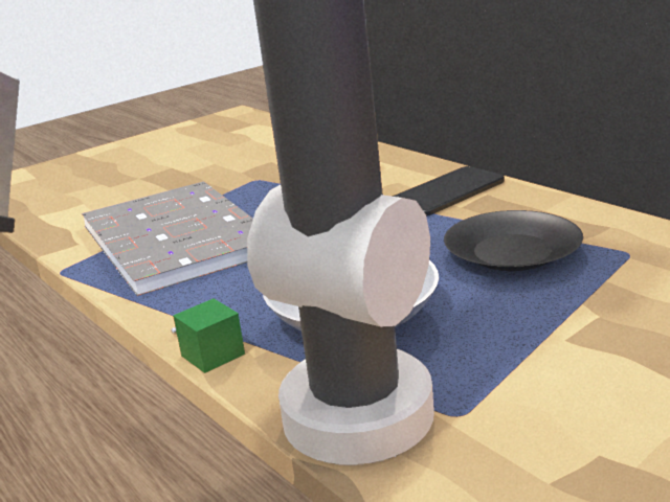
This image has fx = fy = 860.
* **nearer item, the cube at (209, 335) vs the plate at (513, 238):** The cube
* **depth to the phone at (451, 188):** 105.4 cm
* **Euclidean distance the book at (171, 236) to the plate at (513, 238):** 38.2 cm
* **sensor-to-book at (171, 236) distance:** 98.1 cm
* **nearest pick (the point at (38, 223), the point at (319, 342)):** The point at (319, 342)
